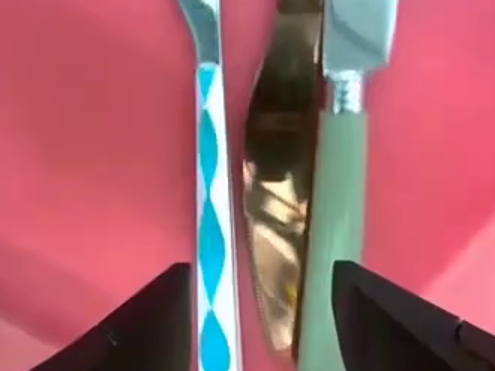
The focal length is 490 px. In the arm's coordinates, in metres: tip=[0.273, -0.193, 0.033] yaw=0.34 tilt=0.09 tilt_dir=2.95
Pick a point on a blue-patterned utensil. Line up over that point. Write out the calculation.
Blue-patterned utensil: at (212, 238)
Where the gripper would land: (271, 232)
Error right in the picture ≈ -0.016 m
Error up in the picture ≈ -0.002 m
Picture right, in the arm's axes = (cos(yaw), sin(yaw)) = (cos(0.34), sin(0.34)) = (0.943, 0.333)
Picture up, in the arm's axes = (-sin(yaw), cos(yaw)) = (-0.333, 0.943)
Move = error right * picture right + error up * picture up = -0.016 * (0.943, 0.333) + (-0.002) * (-0.333, 0.943) = (-0.014, -0.007) m
Target = tip + move = (0.273, -0.193) + (-0.014, -0.007) = (0.259, -0.200) m
Length of the move = sqrt((-0.014)^2 + (-0.007)^2) = 0.016 m
Lined up before the move (within 0.02 m)? 0.016 < 0.02, so yes
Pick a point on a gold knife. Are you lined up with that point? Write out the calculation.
Gold knife: at (275, 223)
Where the gripper would land: (271, 232)
Error right in the picture ≈ 0.001 m
Error up in the picture ≈ 0.003 m
Picture right, in the arm's axes = (cos(yaw), sin(yaw)) = (cos(0.34), sin(0.34)) = (0.943, 0.333)
Picture up, in the arm's axes = (-sin(yaw), cos(yaw)) = (-0.333, 0.943)
Move = error right * picture right + error up * picture up = 0.001 * (0.943, 0.333) + 0.003 * (-0.333, 0.943) = (0.000, 0.003) m
Target = tip + move = (0.273, -0.193) + (0.000, 0.003) = (0.273, -0.190) m
Length of the move = sqrt(0.000^2 + 0.003^2) = 0.003 m
Lined up (within 0.02 m)? 0.003 < 0.02, so yes
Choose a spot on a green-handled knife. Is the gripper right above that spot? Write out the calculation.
Green-handled knife: at (330, 223)
Where the gripper would land: (271, 232)
Error right in the picture ≈ 0.017 m
Error up in the picture ≈ 0.005 m
Picture right, in the arm's axes = (cos(yaw), sin(yaw)) = (cos(0.34), sin(0.34)) = (0.943, 0.333)
Picture up, in the arm's axes = (-sin(yaw), cos(yaw)) = (-0.333, 0.943)
Move = error right * picture right + error up * picture up = 0.017 * (0.943, 0.333) + 0.005 * (-0.333, 0.943) = (0.014, 0.010) m
Target = tip + move = (0.273, -0.193) + (0.014, 0.010) = (0.287, -0.183) m
Length of the move = sqrt(0.014^2 + 0.010^2) = 0.017 m
Lined up (within 0.02 m)? 0.017 < 0.02, so yes
